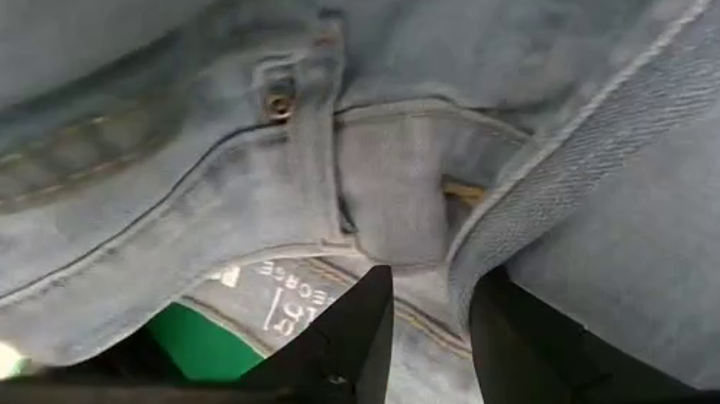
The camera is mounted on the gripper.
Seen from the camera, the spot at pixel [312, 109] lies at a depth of 108 mm.
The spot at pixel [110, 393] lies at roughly 36 mm from the camera.
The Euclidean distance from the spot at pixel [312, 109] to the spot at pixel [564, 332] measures 70 mm.
